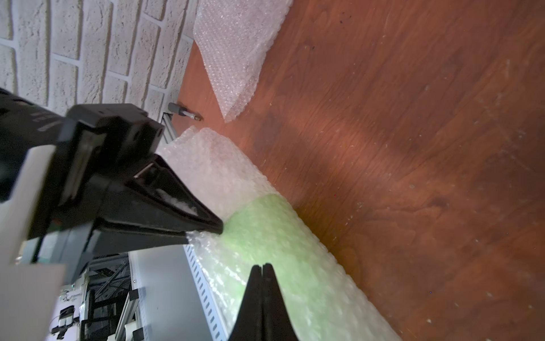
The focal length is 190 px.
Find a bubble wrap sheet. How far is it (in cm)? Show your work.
Location: (265, 235)
Opposite edges: (215, 298), (304, 224)
Apparent size = sqrt((304 - 215)^2 + (298 - 224)^2) = 116 px
True size ≈ 8.7 cm
Depth = focal length * true size / apparent size = 190 * 8.7 / 116 = 14.2 cm
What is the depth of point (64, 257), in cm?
12.2
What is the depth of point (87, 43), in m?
0.424
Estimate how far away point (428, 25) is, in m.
0.135
